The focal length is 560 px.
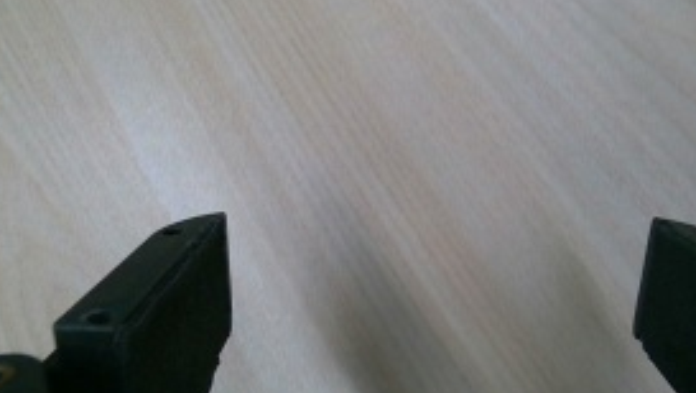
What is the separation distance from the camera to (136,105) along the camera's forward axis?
14.9 centimetres

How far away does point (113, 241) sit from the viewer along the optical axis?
14.4 cm

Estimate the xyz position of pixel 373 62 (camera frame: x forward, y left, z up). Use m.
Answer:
(0.138, -0.006, 0.033)

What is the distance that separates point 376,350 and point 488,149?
53 mm

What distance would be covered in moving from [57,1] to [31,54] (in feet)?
0.06

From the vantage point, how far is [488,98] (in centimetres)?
13.1

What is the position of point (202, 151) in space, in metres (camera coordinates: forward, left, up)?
(0.143, 0.037, 0.011)

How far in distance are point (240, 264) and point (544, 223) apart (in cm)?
7.2

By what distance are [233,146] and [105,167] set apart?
0.115 ft

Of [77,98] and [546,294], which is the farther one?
[77,98]

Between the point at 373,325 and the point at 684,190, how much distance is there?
75 millimetres

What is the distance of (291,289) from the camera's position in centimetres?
13.2

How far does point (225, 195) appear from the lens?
13.9cm

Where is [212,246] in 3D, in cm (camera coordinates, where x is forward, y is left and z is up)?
(8.9, 2.1, -0.8)

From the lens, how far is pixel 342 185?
0.13m

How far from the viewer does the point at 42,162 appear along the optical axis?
152 millimetres

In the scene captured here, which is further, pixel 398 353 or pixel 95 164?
pixel 95 164

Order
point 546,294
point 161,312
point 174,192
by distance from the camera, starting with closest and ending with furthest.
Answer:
point 161,312
point 546,294
point 174,192

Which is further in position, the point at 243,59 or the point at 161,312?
the point at 243,59

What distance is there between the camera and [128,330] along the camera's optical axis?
0.213 feet

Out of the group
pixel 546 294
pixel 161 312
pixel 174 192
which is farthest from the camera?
pixel 174 192

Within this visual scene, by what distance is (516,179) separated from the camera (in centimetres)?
12.6

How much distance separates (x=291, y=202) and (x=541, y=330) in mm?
65
